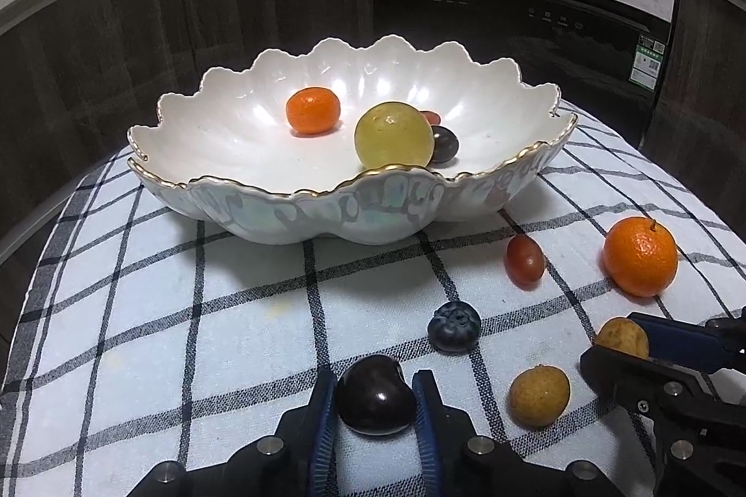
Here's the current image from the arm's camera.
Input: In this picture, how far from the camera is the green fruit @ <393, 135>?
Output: approximately 0.177 metres
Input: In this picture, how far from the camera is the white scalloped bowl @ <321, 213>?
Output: approximately 0.121 metres
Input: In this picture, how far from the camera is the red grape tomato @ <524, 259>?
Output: approximately 0.153 metres
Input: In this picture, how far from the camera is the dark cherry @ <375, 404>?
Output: approximately 0.104 metres
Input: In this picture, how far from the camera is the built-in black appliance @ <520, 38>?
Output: approximately 0.430 metres
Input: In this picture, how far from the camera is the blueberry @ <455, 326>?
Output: approximately 0.132 metres
